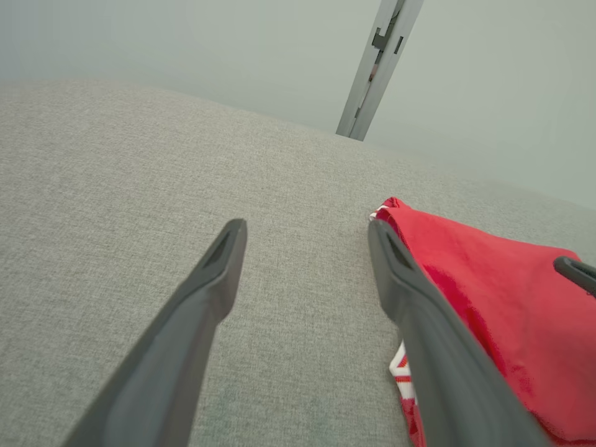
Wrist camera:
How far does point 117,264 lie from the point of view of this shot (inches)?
Approx. 7.5in

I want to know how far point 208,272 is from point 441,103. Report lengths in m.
Approx. 0.787m

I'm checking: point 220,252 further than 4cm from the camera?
Yes

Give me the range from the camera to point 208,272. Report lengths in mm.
Approx. 81mm

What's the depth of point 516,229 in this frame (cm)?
Approx. 34.8cm

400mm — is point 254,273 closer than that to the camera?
Yes

